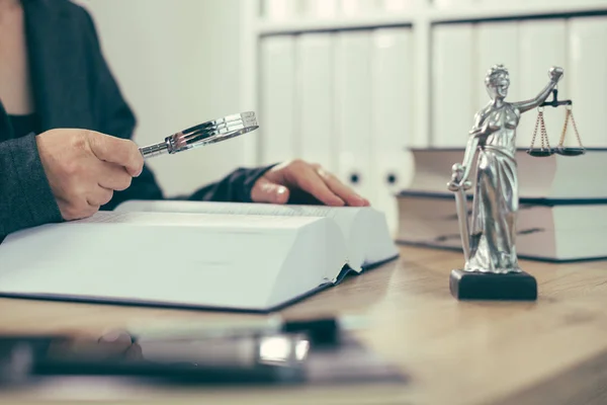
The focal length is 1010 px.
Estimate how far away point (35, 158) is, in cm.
86.0
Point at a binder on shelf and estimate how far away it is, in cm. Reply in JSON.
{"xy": [392, 115], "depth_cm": 157.1}
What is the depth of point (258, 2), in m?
1.70
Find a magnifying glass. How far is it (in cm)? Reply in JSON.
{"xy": [203, 135], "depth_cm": 86.1}
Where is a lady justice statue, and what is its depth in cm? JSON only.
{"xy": [494, 196], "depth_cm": 80.6}
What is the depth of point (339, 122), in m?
1.60
